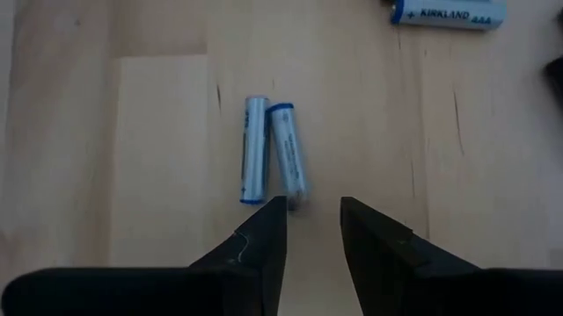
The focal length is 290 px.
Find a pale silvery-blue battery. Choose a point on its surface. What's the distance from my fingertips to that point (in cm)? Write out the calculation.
Where the fingertips would meet: at (311, 209), depth ≈ 10.9 cm
Pale silvery-blue battery: at (476, 14), depth ≈ 11.4 cm
Forward = object depth - fingertip depth = 11.4 - 10.9 = 0.5 cm
Right of the fingertips ≈ 6.7 cm
Down from the fingertips ≈ -7.7 cm
Total distance = sqrt(forward^2 + right^2 + down^2) = sqrt(0.5^2 + 6.7^2 + (-7.7)^2) = 10.2 cm
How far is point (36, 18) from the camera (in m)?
0.132
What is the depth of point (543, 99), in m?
0.118
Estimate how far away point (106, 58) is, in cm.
12.9
